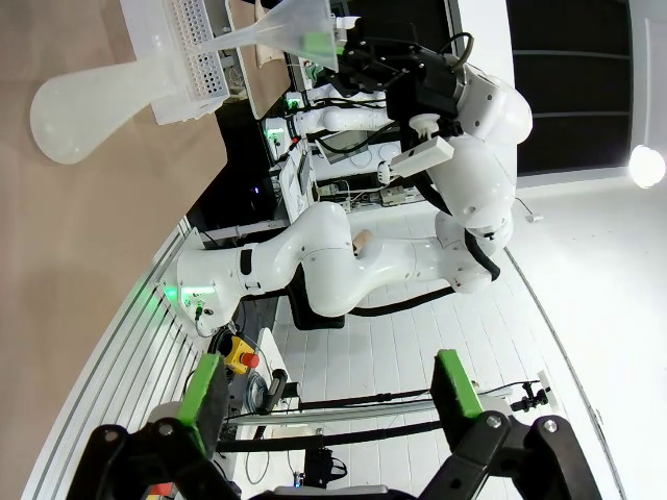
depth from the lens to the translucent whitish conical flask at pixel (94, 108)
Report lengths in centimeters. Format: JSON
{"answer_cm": 38.5}
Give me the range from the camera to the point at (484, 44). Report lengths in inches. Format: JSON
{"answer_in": 142.3}
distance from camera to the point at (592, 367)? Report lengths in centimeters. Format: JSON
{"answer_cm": 238.9}
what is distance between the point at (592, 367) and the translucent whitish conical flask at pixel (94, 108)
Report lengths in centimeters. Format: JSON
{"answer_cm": 327.1}
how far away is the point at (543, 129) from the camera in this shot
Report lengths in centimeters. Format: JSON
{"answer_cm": 425.3}
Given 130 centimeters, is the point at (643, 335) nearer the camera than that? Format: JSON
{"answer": false}
